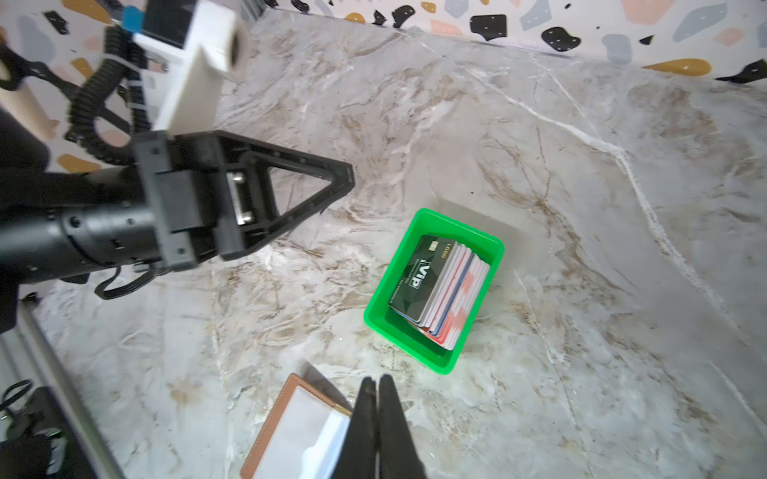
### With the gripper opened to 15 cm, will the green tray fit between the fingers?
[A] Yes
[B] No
[A] Yes

